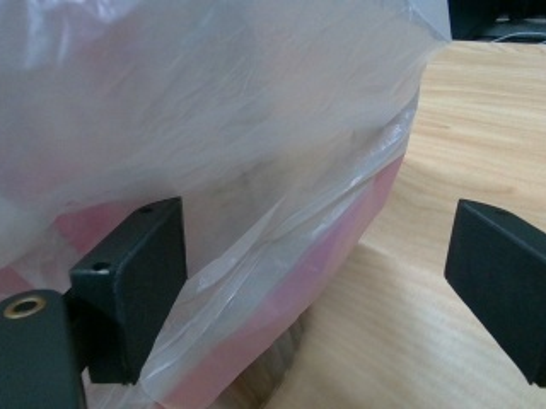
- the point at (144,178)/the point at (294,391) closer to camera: point at (144,178)
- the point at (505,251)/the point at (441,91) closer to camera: point at (505,251)
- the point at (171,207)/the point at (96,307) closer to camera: point at (96,307)
